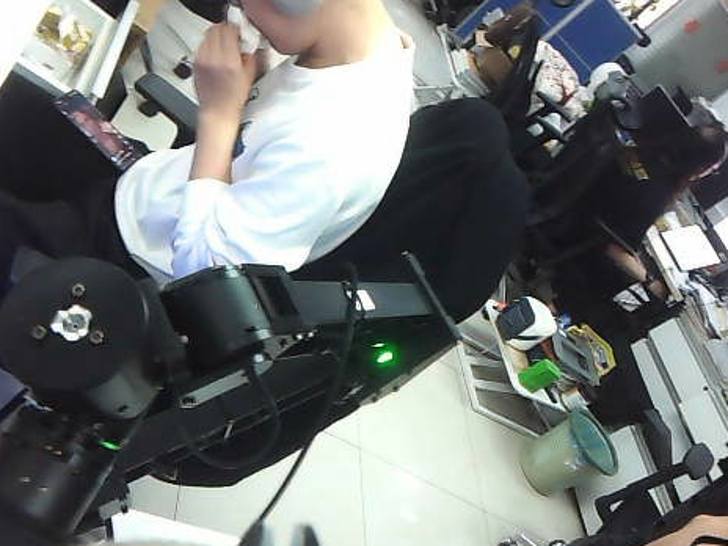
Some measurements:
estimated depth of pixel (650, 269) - 3.3 m
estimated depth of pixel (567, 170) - 3.4 m
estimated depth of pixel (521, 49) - 3.6 m
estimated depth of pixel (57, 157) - 1.2 m
